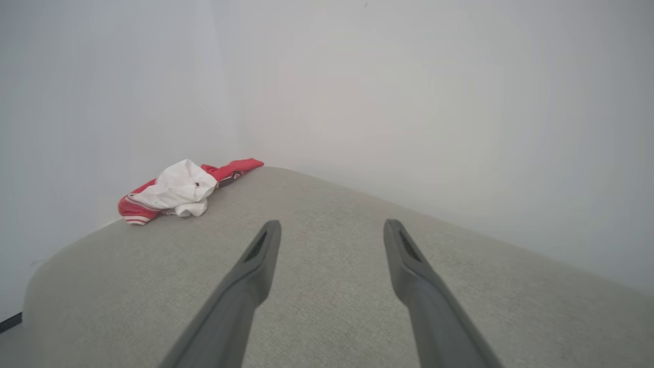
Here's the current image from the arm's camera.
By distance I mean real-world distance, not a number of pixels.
Give an estimate of the distance between the spot at (395, 266) and the spot at (114, 198).
About 966 mm.

Which is closer to the camera if you compare the spot at (395, 266) and the spot at (114, 198)?
The spot at (395, 266).

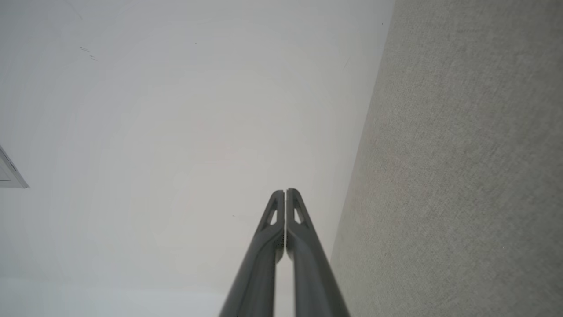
Give an estimate of the distance between the spot at (280, 122) and the spot at (138, 14).
About 407 mm.

Which is closer to the camera if you compare the spot at (349, 222) and the spot at (526, 142)?
The spot at (526, 142).

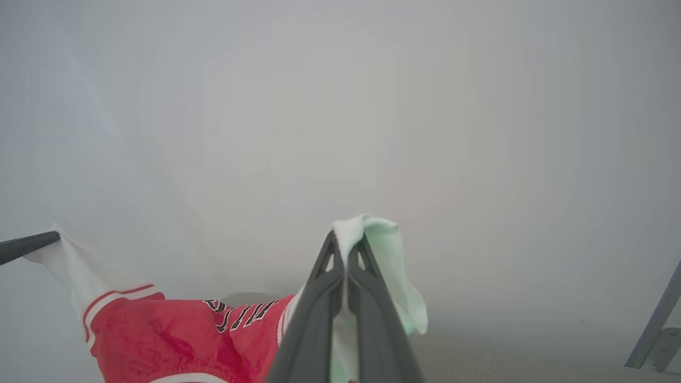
Give an estimate of the distance between the spot at (546, 178) and the spot at (506, 158).
About 70 mm.

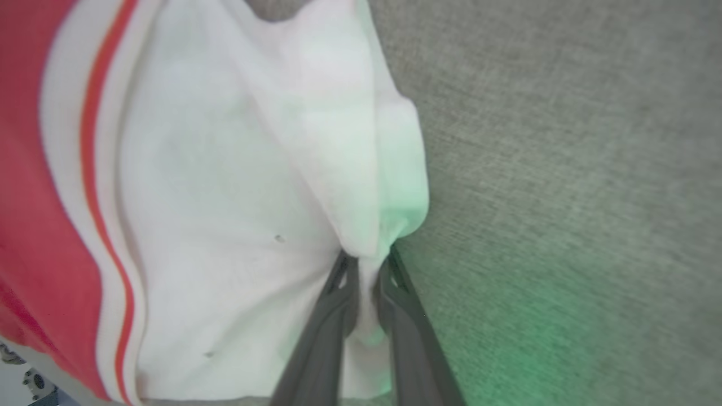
Give an estimate of the distance between the spot at (629, 62) and the spot at (656, 73).
About 6 mm.

